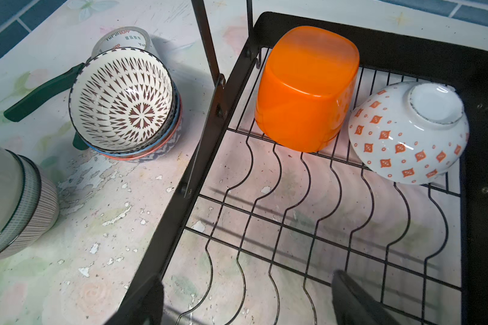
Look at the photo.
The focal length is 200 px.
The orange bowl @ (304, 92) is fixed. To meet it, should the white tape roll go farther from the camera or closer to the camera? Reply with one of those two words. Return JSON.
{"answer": "closer"}
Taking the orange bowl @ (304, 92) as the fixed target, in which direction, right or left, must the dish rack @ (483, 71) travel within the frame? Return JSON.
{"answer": "left"}
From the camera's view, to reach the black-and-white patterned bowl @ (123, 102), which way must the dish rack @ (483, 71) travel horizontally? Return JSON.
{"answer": "left"}
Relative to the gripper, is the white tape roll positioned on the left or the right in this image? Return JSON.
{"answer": "left"}
